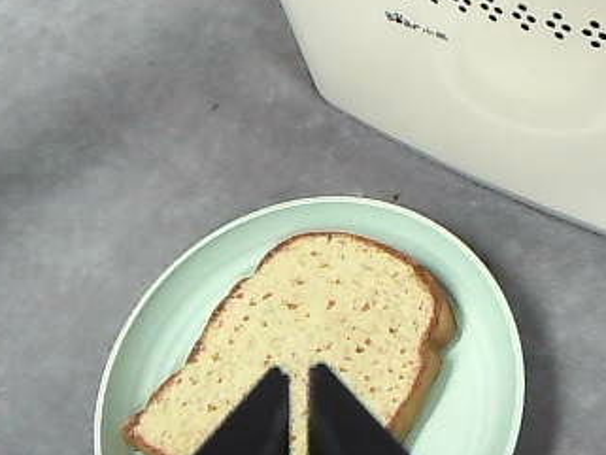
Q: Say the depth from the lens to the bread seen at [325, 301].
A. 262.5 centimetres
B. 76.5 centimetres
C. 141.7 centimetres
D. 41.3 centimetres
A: D.
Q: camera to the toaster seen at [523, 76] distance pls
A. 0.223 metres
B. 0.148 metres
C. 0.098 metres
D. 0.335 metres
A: D.
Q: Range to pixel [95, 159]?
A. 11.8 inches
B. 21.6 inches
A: B.
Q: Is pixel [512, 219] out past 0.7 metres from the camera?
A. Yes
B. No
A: B.
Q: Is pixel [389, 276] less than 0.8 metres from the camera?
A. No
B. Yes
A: B.
